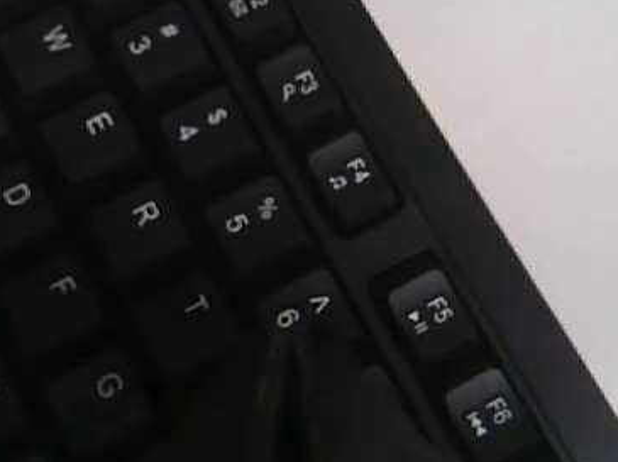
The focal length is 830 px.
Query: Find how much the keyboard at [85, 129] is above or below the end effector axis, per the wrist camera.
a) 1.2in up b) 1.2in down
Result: a)
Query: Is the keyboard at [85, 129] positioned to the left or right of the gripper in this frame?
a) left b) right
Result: a)
